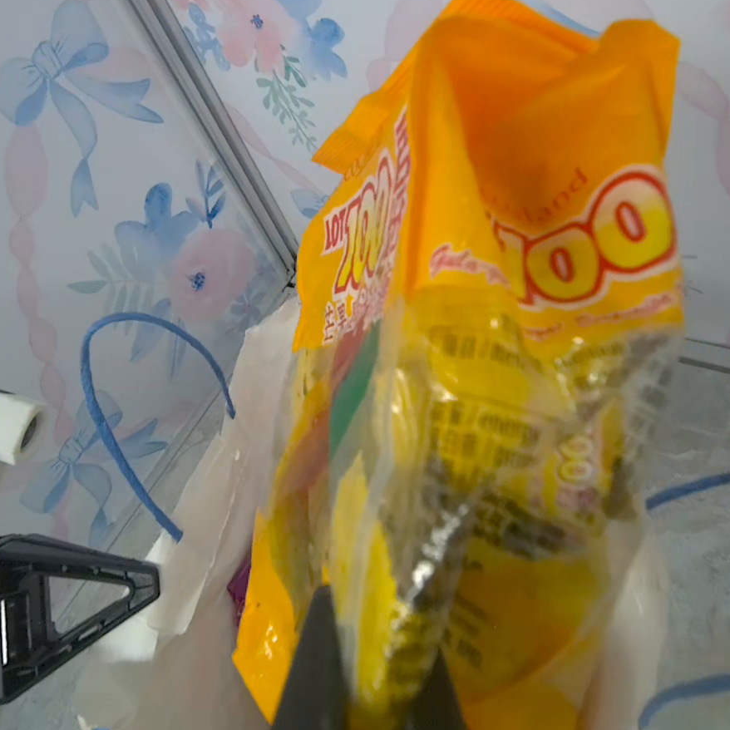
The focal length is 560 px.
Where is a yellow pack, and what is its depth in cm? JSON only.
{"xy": [490, 263], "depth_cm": 8.0}
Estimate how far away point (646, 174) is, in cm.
9.2
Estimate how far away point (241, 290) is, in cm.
85.0
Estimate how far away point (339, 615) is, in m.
0.073
